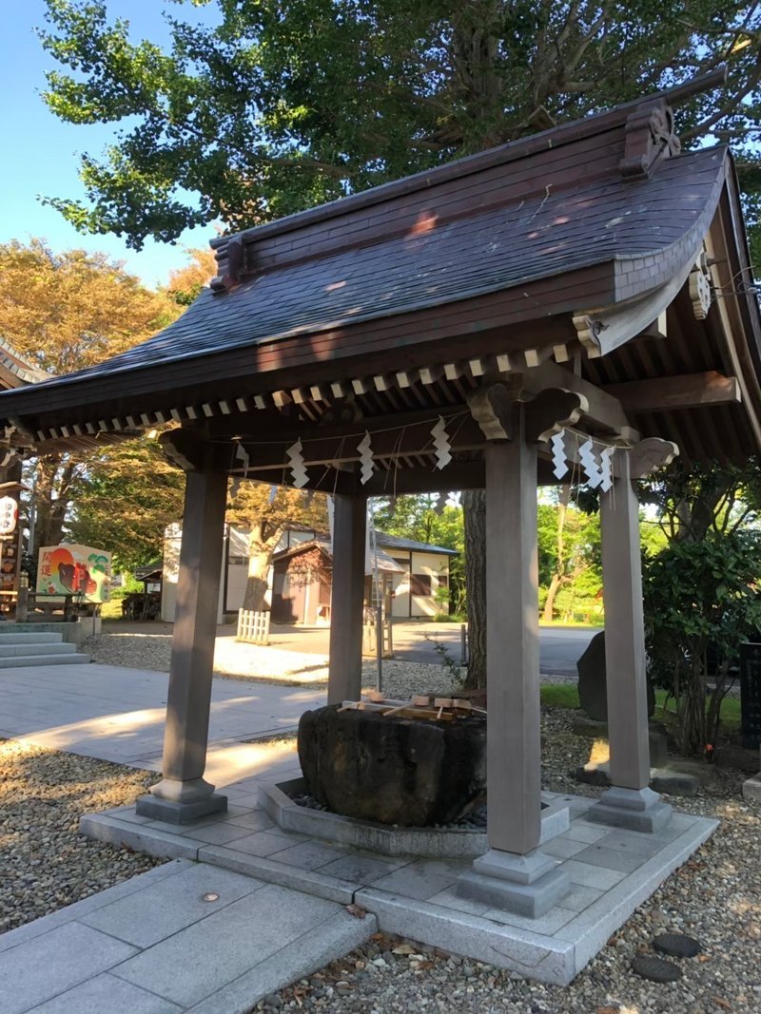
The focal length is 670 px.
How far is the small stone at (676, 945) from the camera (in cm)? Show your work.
Edges: (652, 940), (701, 950)
Real size ~ 23.9 cm
Apparent size = sqrt((701 - 652)**2 + (950 - 940)**2) = 50 px
Depth = focal length * real size / apparent size = 670 * 23.9 / 50 = 320.3 cm
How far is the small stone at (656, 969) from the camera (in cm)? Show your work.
Edges: (630, 962), (680, 976)
Real size ~ 23.4 cm
Apparent size = sqrt((680 - 630)**2 + (976 - 962)**2) = 52 px
Depth = focal length * real size / apparent size = 670 * 23.4 / 52 = 301.5 cm
